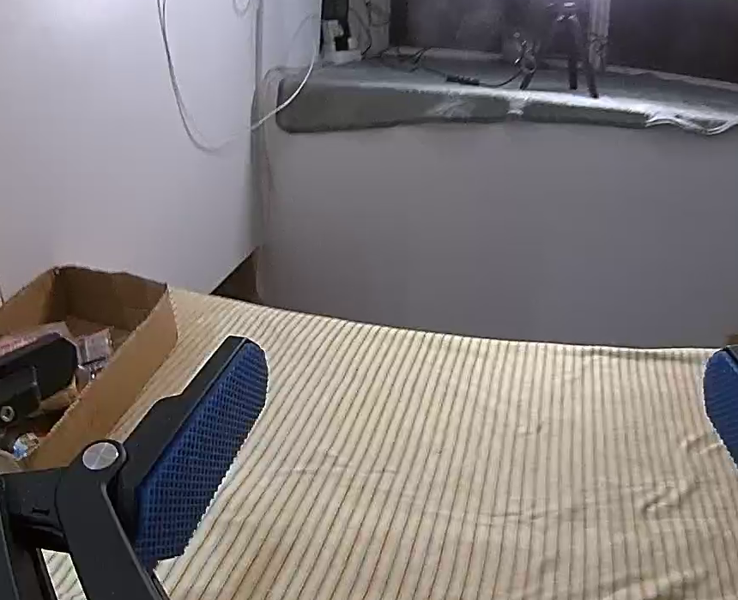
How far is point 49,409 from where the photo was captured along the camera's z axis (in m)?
0.374

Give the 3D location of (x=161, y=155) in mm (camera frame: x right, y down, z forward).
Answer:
(-298, -185, 687)

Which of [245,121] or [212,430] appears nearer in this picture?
[212,430]

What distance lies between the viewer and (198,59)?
0.708m

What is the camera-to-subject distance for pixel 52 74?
452 mm

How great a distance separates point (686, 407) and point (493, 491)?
0.653 ft

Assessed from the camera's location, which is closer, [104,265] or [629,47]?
[104,265]

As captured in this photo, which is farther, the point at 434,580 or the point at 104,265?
the point at 104,265

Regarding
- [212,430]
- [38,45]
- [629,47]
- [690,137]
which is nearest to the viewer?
[212,430]

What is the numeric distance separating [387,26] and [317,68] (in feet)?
1.985

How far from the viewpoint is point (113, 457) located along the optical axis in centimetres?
8.2

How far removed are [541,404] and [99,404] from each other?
0.367 m

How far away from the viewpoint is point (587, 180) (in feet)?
2.693

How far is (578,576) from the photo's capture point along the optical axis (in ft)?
0.939

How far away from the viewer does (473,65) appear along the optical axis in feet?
3.991

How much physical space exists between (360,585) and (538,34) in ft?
4.621

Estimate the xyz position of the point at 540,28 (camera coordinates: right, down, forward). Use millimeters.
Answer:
(466, -757, 1287)

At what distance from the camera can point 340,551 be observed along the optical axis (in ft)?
1.054

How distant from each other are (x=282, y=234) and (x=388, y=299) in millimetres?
241

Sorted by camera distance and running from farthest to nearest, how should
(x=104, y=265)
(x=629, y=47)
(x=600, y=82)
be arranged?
(x=629, y=47), (x=600, y=82), (x=104, y=265)

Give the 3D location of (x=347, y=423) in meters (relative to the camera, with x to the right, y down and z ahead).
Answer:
(-0.021, 0.103, 0.432)

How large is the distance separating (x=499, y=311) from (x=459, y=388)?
1.807 feet

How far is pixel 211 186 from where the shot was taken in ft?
2.745
